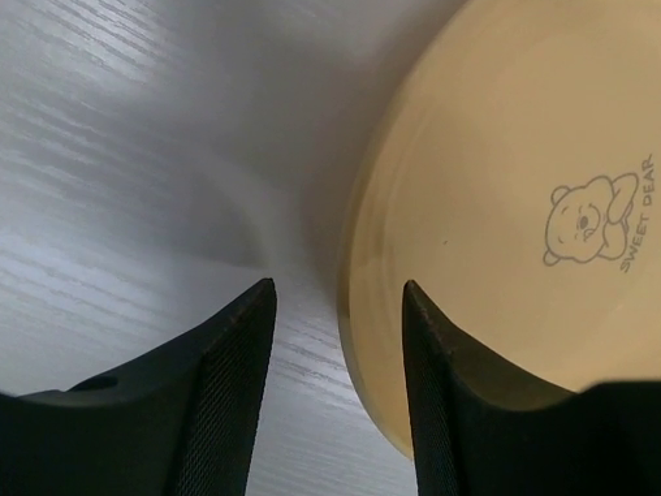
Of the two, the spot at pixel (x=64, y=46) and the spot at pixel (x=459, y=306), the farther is the spot at pixel (x=459, y=306).
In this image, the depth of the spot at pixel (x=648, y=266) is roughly 195 mm.
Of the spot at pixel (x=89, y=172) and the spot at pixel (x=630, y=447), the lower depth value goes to the spot at pixel (x=630, y=447).
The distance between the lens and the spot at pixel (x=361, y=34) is 137 mm.
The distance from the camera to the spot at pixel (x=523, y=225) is 175 mm.
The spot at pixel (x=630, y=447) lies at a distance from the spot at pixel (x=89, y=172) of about 138 mm.
